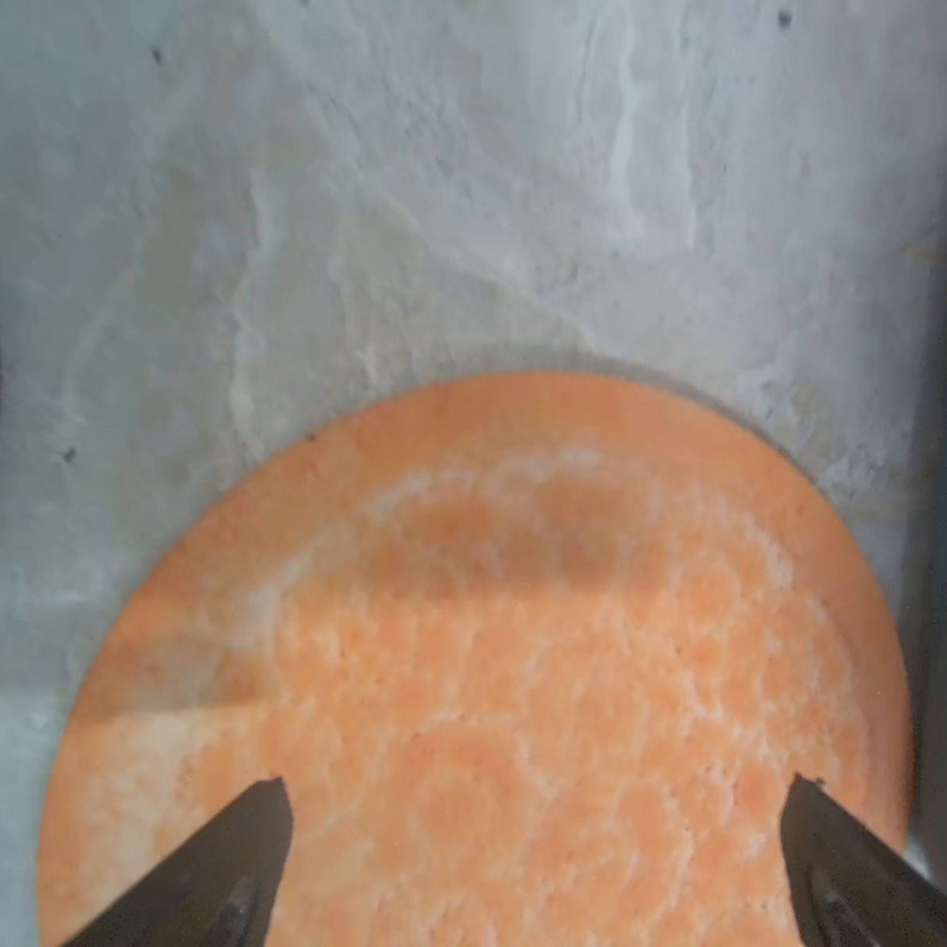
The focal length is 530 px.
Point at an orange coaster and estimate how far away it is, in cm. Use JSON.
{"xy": [482, 656], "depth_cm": 11.7}
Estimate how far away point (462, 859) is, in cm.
12.1
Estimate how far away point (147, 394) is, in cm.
10.5
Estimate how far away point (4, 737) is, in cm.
10.3
